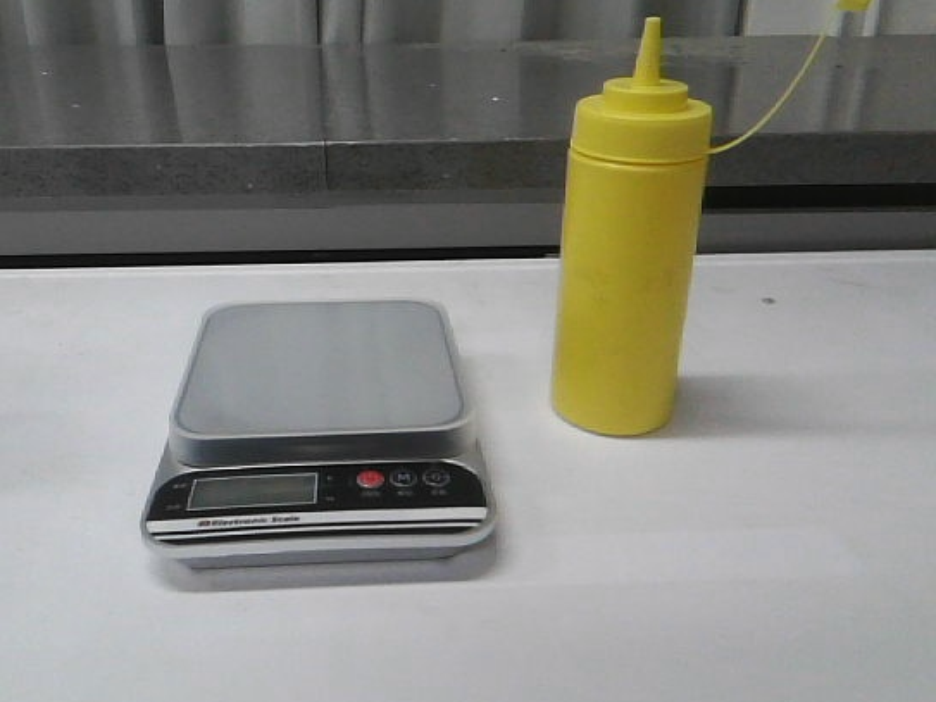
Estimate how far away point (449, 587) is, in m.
0.336
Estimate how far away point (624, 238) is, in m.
0.393
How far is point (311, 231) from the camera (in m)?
0.674
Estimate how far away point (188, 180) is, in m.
0.633
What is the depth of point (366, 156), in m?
0.632
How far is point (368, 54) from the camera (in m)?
1.212
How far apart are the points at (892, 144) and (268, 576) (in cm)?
56.4
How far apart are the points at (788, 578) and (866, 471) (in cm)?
9.7
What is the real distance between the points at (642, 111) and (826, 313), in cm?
26.4
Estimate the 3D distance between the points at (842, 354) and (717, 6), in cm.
86.6
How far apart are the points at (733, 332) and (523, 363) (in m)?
0.144
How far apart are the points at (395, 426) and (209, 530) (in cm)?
9.2
